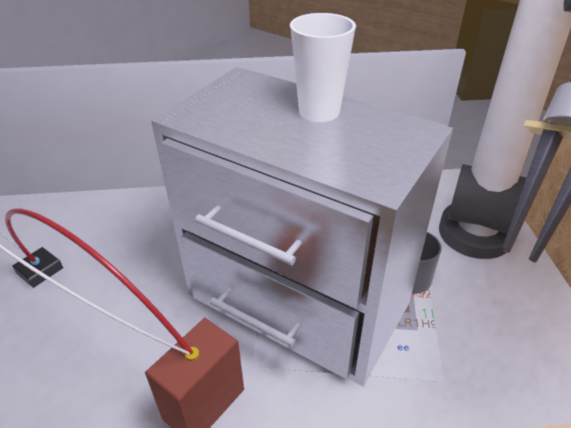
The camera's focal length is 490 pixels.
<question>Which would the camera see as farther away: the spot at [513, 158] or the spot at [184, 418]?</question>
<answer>spot at [513, 158]</answer>
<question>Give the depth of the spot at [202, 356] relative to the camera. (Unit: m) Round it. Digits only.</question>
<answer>0.62</answer>
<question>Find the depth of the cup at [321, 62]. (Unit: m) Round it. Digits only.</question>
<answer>0.56</answer>
